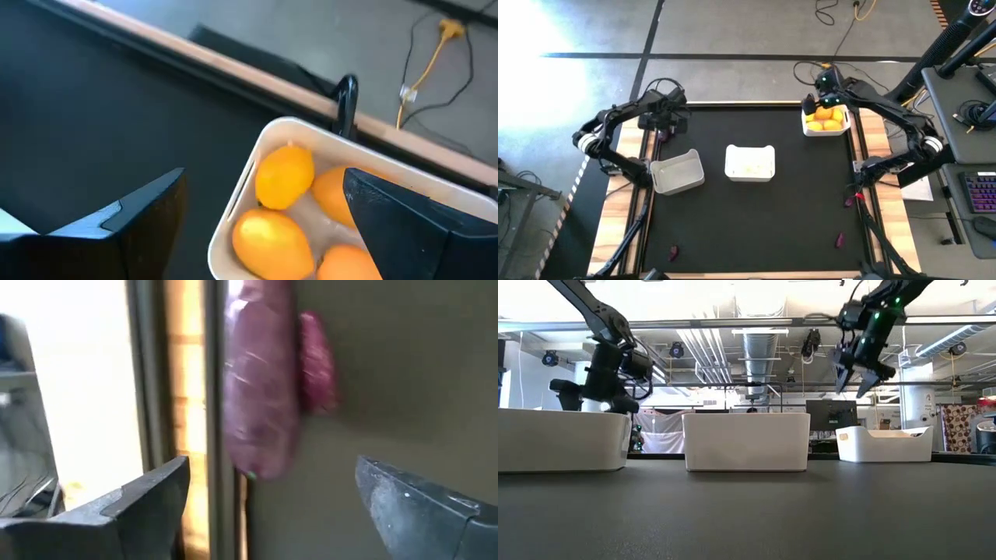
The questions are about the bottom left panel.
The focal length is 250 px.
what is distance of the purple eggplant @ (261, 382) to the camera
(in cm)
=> 13.3
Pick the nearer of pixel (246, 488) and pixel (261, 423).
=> pixel (261, 423)
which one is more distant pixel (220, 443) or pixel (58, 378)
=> pixel (58, 378)
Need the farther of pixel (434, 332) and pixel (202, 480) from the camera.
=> pixel (202, 480)
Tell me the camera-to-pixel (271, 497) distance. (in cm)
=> 19.2
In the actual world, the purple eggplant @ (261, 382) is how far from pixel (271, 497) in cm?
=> 9.9
